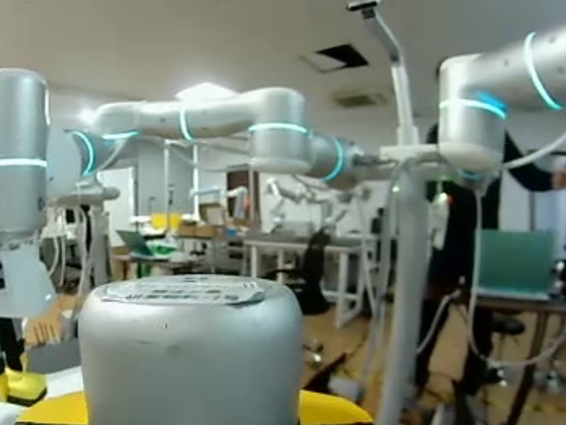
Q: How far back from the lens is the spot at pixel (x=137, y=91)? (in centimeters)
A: Looks like 383 cm.
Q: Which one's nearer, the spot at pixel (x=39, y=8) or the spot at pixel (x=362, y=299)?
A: Pretty sure it's the spot at pixel (x=39, y=8).
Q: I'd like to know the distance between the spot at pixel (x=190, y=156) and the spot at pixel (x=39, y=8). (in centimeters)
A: Around 360 cm, point to point.
